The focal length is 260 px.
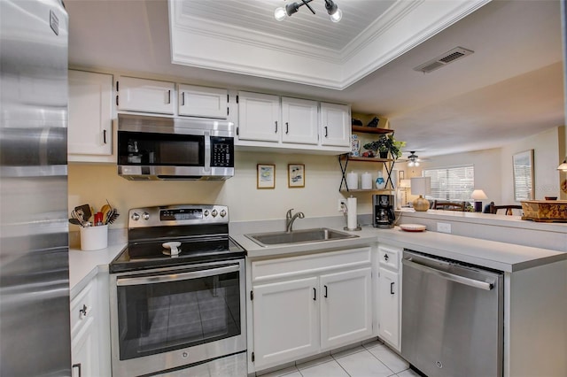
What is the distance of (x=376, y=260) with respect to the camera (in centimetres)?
217

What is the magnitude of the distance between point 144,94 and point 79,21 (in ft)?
1.85

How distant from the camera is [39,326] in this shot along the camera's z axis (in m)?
0.42

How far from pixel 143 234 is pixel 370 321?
6.39 feet

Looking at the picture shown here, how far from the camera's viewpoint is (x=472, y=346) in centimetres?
146

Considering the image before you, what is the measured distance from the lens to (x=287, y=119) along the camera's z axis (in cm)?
222

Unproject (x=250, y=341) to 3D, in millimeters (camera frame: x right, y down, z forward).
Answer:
(-225, 1033, 1766)

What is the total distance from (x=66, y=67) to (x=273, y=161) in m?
1.97

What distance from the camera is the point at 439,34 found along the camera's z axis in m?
1.42

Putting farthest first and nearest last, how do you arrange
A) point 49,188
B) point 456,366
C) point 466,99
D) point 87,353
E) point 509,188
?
point 509,188 → point 466,99 → point 456,366 → point 87,353 → point 49,188

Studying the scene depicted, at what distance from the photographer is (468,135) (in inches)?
216

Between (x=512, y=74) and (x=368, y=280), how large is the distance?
1886mm

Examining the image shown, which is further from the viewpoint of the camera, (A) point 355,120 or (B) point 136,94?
(A) point 355,120

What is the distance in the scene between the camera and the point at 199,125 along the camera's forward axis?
1855mm

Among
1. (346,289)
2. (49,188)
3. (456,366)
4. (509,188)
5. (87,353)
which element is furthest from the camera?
(509,188)

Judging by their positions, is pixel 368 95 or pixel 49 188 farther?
pixel 368 95

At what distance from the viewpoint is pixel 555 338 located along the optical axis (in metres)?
1.50

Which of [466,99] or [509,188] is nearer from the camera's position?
[466,99]

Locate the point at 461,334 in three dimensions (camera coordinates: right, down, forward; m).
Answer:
(1.04, 0.85, 1.52)

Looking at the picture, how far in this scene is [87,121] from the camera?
170 centimetres

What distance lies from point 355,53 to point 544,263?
1.79 meters

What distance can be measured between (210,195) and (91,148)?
888 mm

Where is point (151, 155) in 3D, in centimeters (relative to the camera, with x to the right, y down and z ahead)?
(-89, -22, 175)
